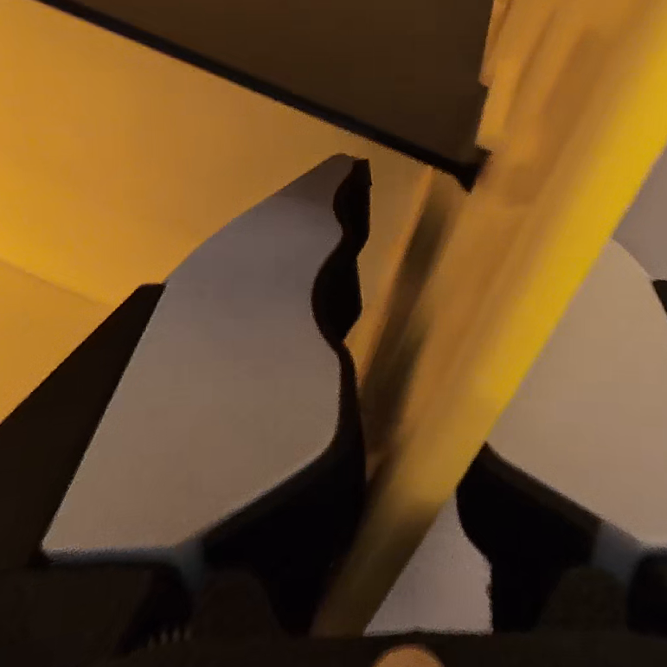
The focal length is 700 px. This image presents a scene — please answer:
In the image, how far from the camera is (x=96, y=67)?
16.8 cm

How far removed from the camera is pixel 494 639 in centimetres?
5.7

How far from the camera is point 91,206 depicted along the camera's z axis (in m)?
0.20

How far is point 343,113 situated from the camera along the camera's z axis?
74 mm

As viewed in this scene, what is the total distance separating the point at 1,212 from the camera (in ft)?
0.68

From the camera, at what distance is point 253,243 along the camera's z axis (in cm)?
10.5

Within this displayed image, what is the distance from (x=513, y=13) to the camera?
4.16 inches

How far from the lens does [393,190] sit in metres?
0.15

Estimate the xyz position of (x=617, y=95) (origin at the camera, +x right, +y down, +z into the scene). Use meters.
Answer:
(0.021, -0.018, 0.047)

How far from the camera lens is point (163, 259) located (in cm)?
20.0
